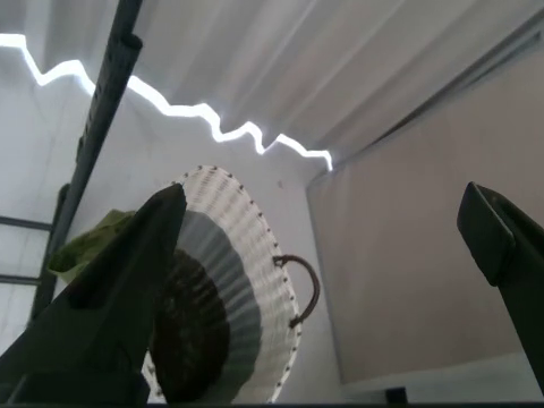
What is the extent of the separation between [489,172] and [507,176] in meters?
0.05

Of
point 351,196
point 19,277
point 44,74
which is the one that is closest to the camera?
point 19,277

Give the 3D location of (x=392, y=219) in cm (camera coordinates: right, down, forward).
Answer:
(40.7, 5.1, 120.8)

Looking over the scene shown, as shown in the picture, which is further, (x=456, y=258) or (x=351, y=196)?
(x=351, y=196)

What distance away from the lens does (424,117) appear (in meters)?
1.20

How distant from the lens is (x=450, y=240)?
3.391 feet

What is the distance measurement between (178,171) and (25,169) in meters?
0.42

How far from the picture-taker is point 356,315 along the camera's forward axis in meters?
1.24

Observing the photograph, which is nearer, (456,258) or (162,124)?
(456,258)

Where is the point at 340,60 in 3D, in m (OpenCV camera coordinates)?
(0.224, -0.466, 1.173)

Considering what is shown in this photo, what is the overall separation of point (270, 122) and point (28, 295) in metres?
0.94

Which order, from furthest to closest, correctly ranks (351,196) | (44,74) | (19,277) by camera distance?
1. (351,196)
2. (44,74)
3. (19,277)

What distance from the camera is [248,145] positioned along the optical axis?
1471 mm

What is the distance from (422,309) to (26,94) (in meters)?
1.30

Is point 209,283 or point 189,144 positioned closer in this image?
point 209,283

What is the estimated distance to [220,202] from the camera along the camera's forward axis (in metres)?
0.83

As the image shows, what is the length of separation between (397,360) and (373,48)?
980 mm

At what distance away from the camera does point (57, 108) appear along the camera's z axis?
3.602 feet

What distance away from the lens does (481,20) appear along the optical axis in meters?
1.08

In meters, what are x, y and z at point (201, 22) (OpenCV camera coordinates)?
(-0.201, -0.521, 1.056)

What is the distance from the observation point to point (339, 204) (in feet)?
4.63

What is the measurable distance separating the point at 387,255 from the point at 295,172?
0.55 m

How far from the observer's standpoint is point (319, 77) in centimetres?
123.6
